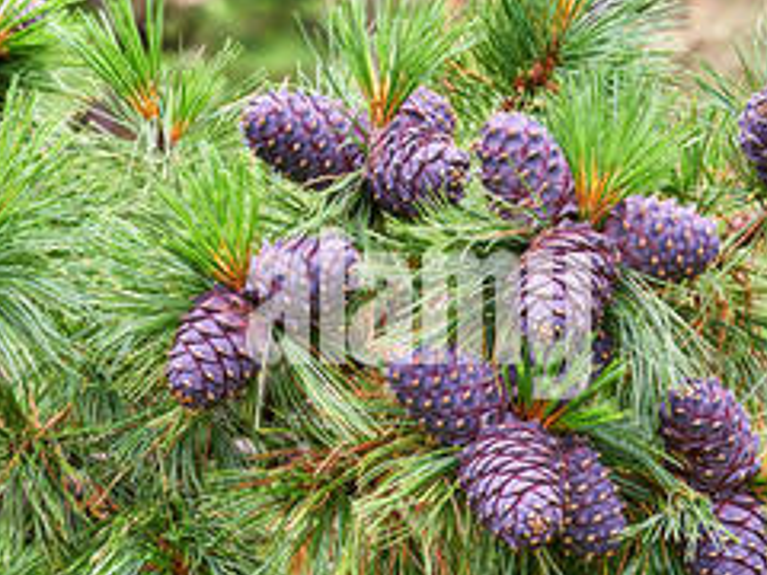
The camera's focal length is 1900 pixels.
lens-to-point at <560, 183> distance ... 0.999 metres
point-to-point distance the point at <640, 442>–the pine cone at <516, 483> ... 0.100 metres
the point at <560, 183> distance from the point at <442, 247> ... 0.071 metres
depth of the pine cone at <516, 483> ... 0.941 metres
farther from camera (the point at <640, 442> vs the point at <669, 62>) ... the point at <669, 62>
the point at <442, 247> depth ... 0.998 metres
